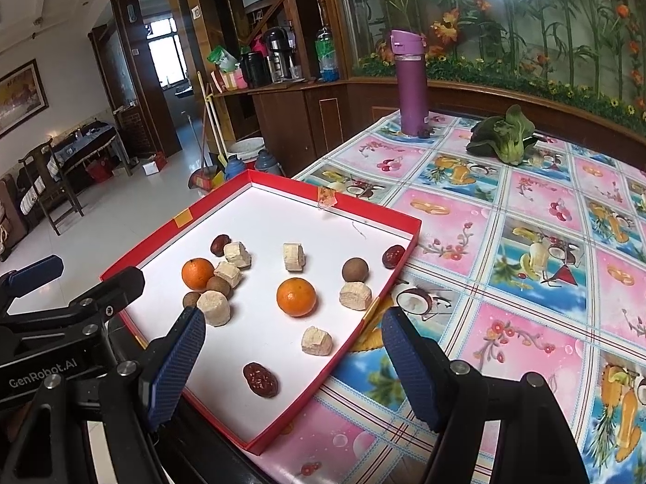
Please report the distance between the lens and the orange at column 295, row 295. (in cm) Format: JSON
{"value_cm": 22.3}
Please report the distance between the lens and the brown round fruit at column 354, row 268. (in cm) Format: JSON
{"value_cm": 24.7}
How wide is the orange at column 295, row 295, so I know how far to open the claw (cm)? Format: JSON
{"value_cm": 3.3}
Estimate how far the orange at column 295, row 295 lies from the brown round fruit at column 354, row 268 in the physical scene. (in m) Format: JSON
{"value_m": 0.060}
